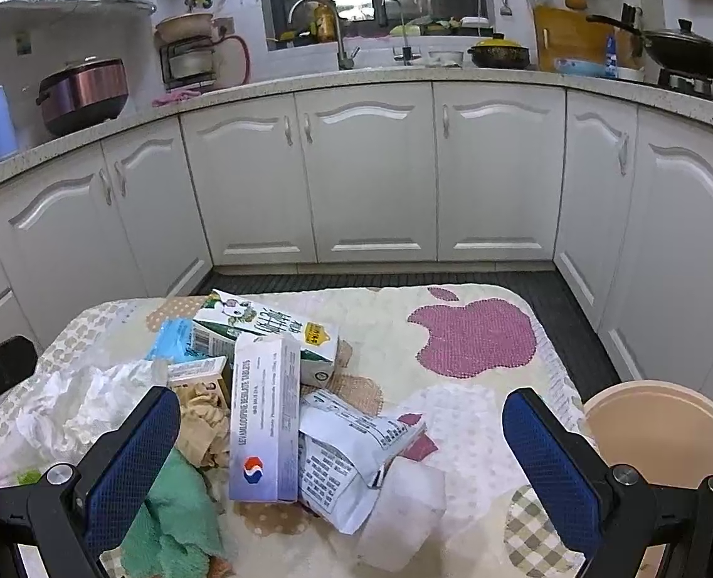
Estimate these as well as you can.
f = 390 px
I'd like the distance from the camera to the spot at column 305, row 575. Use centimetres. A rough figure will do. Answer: 18 cm.
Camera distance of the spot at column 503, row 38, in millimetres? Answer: 1309 mm.
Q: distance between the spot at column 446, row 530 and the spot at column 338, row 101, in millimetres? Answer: 1238 mm.
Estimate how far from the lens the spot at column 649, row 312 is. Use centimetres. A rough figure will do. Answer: 71 cm.
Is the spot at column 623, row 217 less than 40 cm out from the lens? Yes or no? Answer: No.
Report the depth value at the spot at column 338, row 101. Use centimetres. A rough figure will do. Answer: 117 cm.
